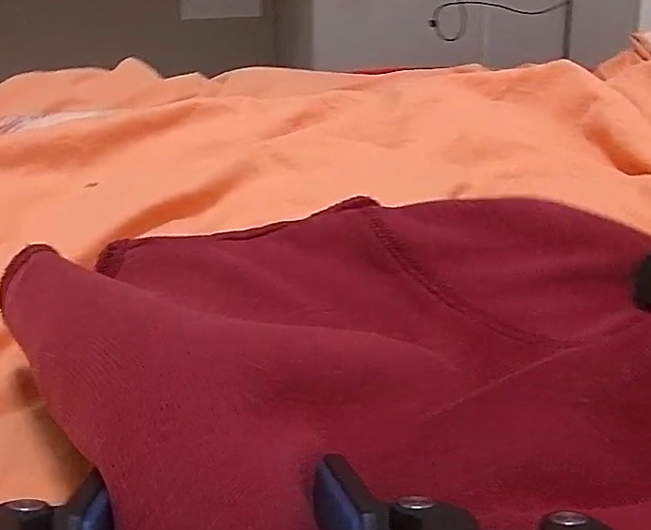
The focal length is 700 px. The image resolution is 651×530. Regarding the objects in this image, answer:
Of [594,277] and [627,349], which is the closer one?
[627,349]

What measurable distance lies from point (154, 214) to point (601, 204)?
10.97 inches

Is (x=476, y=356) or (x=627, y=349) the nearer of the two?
(x=627, y=349)

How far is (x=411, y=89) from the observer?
62.0 cm

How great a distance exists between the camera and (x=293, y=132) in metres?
0.517

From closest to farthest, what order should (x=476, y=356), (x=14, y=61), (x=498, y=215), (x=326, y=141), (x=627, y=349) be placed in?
(x=627, y=349) < (x=476, y=356) < (x=498, y=215) < (x=326, y=141) < (x=14, y=61)

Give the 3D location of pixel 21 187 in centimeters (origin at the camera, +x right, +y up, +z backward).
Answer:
(-20.0, 5.4, -43.1)

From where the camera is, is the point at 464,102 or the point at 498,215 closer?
the point at 498,215

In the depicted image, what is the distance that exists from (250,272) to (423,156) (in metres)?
0.293

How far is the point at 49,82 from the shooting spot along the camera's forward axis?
1.065m

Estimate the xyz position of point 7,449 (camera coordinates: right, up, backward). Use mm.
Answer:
(-110, -64, -219)

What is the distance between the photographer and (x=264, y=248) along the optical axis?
0.859ft

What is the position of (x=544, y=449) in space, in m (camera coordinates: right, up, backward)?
(0.058, -0.046, -0.170)

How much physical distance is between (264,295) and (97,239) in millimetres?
145

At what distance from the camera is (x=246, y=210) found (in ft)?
1.323

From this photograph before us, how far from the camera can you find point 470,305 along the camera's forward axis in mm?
241

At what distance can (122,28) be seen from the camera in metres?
2.088

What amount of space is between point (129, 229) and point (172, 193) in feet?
0.150

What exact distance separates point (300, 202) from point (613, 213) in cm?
19.8

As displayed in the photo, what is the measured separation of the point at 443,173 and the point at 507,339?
0.851ft

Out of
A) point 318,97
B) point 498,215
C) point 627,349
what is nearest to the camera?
point 627,349

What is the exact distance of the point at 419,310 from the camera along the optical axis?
0.786ft

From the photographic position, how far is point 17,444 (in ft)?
0.730
